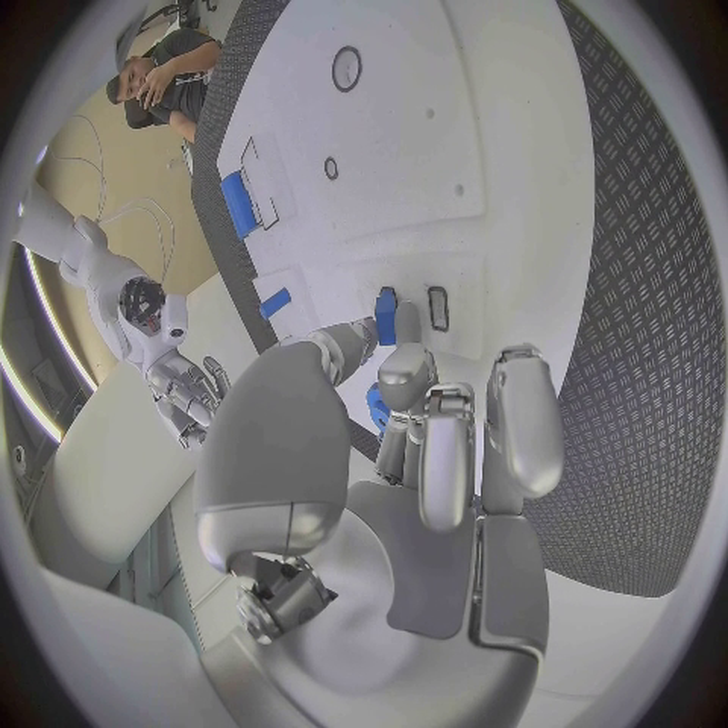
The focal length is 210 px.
[request] Compare the depth of point x=279, y=170 and point x=288, y=329. Which is farther?
[reply] point x=288, y=329
[request] Compute the norm of the vector from point x=442, y=302 to point x=351, y=291.
[reply] 3.0 inches
[request] depth from camera for point x=351, y=291
[reply] 6.3 inches
[request] Looking at this photo, what's the depth of point x=358, y=284?
[reply] 5.8 inches
